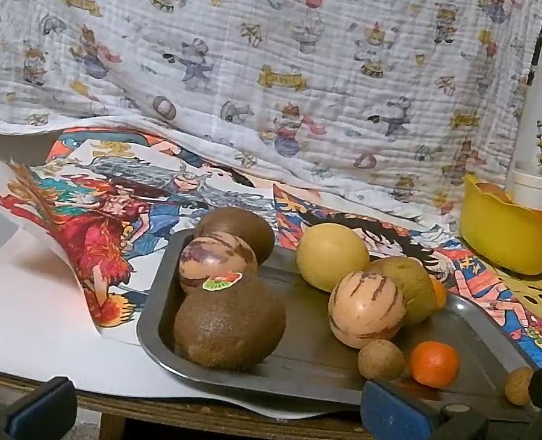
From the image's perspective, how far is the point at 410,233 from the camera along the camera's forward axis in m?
0.620

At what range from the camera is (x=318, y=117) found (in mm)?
645

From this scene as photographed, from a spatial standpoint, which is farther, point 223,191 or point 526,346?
point 223,191

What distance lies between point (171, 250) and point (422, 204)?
0.526 metres

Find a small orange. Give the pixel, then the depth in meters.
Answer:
(435,363), 0.257 meters

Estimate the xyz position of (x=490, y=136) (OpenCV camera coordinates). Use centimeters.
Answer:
(38.5, -15.3, 70.6)

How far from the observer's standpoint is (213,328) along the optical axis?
0.210m

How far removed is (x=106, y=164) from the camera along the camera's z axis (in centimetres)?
49.3

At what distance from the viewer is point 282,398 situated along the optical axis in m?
0.222

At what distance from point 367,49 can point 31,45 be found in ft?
1.607

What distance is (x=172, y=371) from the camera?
19.7cm

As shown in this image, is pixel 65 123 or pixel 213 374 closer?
pixel 213 374

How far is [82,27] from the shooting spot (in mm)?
556

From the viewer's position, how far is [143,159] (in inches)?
21.44

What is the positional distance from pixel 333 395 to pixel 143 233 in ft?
0.723

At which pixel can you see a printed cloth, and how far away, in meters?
(238,0), 0.568 meters

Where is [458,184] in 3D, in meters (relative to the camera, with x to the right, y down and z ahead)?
(0.327, -0.068, 0.729)

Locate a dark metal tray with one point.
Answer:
[311,367]

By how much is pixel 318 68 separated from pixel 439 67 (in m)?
0.197

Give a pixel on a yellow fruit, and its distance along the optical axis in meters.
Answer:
(333,248), 0.349 meters

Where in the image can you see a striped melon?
(218, 264)

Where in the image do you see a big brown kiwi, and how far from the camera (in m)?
[228,322], 0.212 m

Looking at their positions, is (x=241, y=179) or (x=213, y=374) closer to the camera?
(x=213, y=374)
